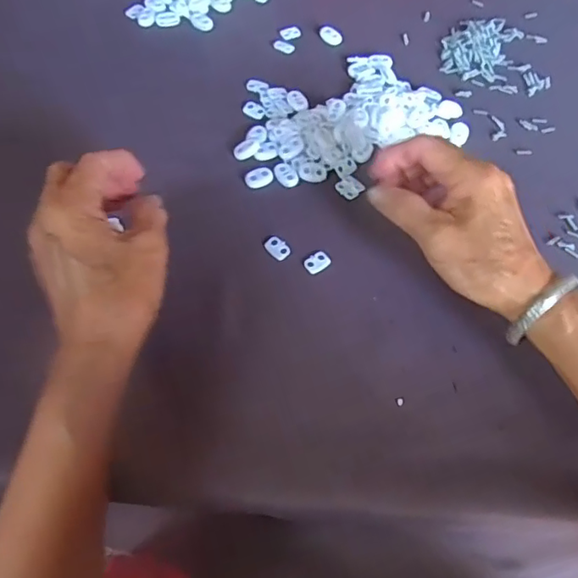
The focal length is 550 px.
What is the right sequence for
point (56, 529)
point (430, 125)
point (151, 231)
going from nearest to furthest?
point (56, 529)
point (151, 231)
point (430, 125)

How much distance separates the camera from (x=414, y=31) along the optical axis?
539 mm

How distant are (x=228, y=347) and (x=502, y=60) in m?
0.388

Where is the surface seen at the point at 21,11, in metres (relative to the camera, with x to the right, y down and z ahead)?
(-0.254, -0.264, 0.519)

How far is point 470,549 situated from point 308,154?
0.306 m

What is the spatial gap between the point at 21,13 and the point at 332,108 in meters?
0.315

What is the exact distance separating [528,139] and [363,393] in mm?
280

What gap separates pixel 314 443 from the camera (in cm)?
34.4

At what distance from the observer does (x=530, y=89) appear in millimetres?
508

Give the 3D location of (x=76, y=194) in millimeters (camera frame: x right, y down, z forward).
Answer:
(-117, -52, 301)

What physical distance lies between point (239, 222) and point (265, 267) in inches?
1.71

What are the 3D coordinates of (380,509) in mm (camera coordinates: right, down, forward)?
(56, 135, 333)

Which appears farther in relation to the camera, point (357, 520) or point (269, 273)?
point (269, 273)

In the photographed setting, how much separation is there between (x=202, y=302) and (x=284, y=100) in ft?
0.684

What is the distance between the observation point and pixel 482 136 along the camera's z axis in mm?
473

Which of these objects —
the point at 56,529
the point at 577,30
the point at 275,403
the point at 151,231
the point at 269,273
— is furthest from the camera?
the point at 577,30

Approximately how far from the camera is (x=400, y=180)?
0.380 m

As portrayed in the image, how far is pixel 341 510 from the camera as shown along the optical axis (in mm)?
335

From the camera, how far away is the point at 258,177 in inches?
17.04

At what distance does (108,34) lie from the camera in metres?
0.516

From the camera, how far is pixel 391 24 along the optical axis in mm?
548

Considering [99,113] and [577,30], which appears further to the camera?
[577,30]
